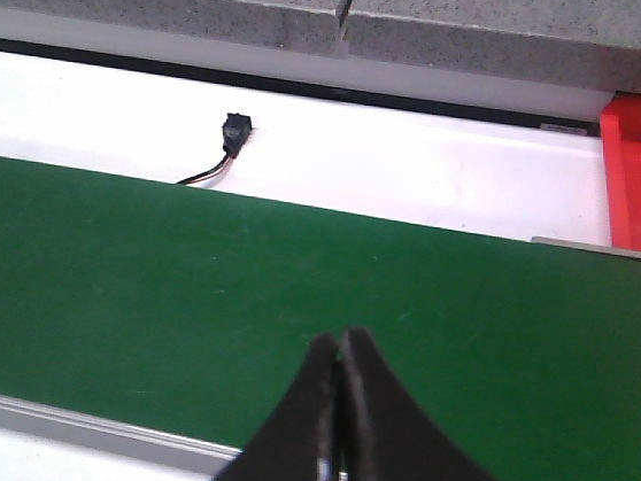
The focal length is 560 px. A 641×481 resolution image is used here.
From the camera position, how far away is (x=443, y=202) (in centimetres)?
43.9

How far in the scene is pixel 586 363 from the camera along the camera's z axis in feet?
0.95

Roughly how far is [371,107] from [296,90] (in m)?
0.07

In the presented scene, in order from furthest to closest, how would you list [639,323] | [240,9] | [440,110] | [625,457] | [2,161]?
[440,110]
[240,9]
[2,161]
[639,323]
[625,457]

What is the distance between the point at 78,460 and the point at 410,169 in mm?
308

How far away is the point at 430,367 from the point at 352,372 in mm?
208

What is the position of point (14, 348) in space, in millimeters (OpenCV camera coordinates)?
(-160, 56, 305)

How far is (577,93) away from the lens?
1.476 feet

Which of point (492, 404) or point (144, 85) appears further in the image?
point (144, 85)

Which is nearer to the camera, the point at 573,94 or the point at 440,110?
the point at 573,94

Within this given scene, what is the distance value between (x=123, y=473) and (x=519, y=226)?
31.3cm

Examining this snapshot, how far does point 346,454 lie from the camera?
0.09 metres

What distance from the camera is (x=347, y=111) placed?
0.50 m

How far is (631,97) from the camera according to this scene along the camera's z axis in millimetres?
434

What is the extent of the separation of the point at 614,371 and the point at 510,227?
156 millimetres

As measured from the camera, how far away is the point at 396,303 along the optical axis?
1.023 feet

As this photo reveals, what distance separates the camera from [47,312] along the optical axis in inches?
12.49

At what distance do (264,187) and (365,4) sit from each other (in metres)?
0.16

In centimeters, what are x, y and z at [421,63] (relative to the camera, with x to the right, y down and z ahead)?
(8.1, -14.3, 45.1)

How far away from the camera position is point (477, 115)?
49.5cm

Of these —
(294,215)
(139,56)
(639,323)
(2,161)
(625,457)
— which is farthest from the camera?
(139,56)

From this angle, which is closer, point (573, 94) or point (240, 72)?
point (573, 94)

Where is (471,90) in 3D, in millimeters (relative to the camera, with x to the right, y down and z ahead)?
(128, -128, 475)
